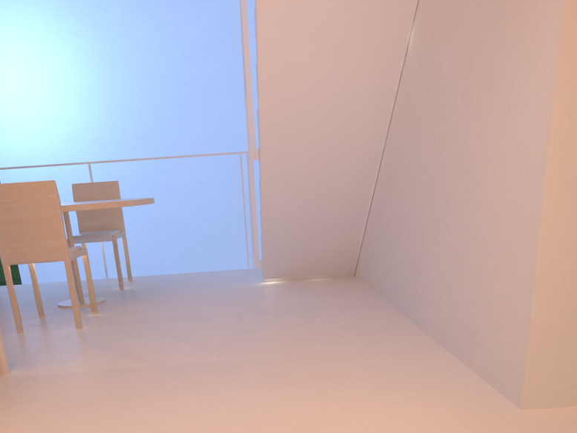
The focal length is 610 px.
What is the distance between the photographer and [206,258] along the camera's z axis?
29.5 ft

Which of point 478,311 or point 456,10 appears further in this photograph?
point 456,10

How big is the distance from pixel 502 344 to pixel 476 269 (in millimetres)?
184

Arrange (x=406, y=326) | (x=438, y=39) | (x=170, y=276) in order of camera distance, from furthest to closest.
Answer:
1. (x=170, y=276)
2. (x=406, y=326)
3. (x=438, y=39)

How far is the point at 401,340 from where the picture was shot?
4.80 ft

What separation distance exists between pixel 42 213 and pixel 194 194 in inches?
283

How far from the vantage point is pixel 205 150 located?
8935mm

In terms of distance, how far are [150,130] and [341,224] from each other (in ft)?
22.9

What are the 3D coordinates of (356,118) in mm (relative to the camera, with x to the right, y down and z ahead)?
(184, -248, 1889)

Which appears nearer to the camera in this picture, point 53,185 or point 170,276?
point 53,185

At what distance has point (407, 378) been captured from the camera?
1168mm

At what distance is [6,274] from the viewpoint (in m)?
1.78

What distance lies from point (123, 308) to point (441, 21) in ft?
4.12

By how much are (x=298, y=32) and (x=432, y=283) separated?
663 mm

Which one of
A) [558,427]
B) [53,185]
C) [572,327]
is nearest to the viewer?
[558,427]

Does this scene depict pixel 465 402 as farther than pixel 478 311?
No

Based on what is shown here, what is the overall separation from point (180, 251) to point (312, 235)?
271 inches

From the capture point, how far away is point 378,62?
1.76m

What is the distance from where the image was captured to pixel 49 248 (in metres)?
1.79

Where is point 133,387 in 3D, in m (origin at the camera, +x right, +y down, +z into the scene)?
(-0.31, 0.33, 1.20)

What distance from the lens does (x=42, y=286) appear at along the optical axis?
275 cm

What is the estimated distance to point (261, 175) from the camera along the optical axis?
2.03 meters

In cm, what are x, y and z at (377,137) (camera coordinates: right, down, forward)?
(25, -21, 195)
